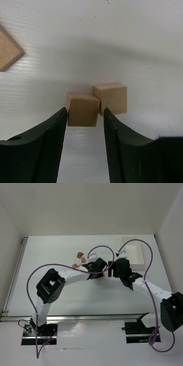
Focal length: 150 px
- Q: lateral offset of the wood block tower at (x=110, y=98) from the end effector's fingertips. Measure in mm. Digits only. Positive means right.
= 26
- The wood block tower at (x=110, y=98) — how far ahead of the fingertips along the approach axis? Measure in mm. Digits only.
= 12
